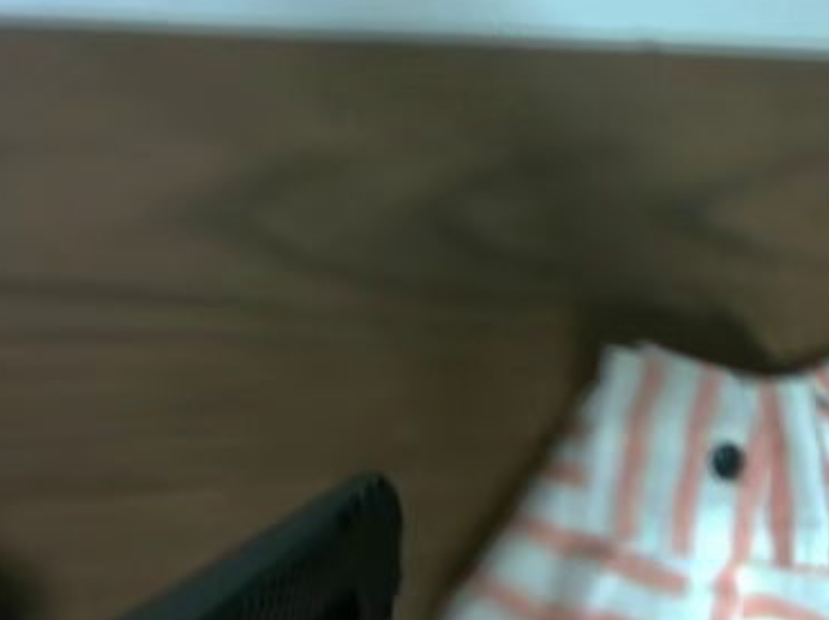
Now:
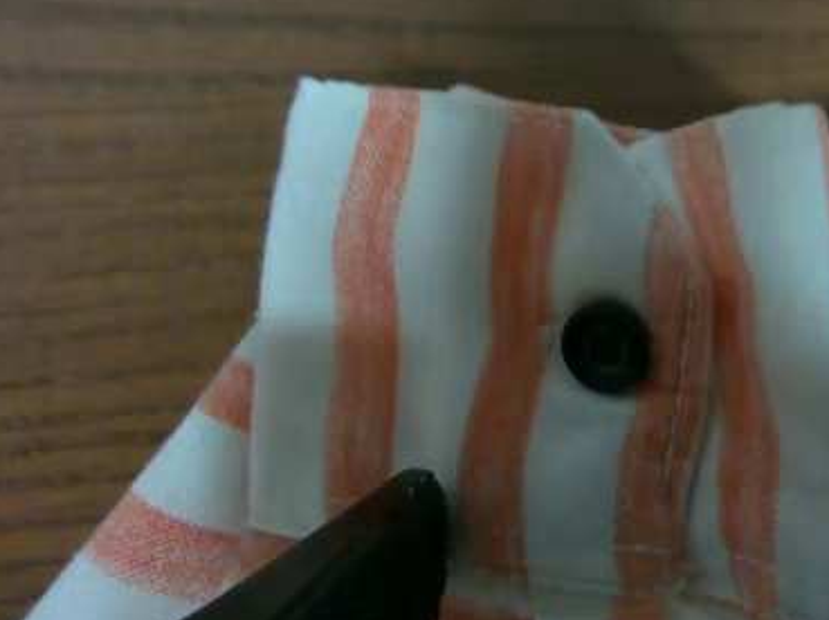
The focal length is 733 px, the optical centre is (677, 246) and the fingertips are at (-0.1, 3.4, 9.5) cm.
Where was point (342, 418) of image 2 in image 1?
[615, 490]
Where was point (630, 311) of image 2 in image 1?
[740, 449]
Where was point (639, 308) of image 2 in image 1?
[743, 448]
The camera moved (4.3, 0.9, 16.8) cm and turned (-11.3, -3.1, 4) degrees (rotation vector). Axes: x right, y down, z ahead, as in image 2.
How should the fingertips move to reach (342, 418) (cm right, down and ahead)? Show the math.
Match in image 1: (615, 490)
Lens distortion: small
With the camera's turn undone = (615, 490) rotated by (11.3, 3.1, -4) degrees = (668, 339)
Shift in x = 668 - 342 = 326 px
Pixels from centre = 668 - 677 = -9 px
Depth = (focal length * move right - pixels from centre * move ahead) / shift = (733 * 4.3 - (-9) * 16.8) / 326 = (3151.9 - (-151.2)) / 326 = 3303.1 / 326 = 10.1 cm
Right of the camera = (x - centre x) * depth / focal length = (342 - 677) * 10.1 / 733 = -4.6 cm
Down from the camera = (y - centre y) * depth / focal length = (418 - 246) * 10.1 / 733 = 2.4 cm
From the fingertips = (right, down, depth) - fingertips = (-4.6, 2.4, 10.1) - (-0.1, 3.4, 9.5) = (-4.5, -1.0, 0.6) cm
Would closing now pinch that exact spot? maybe
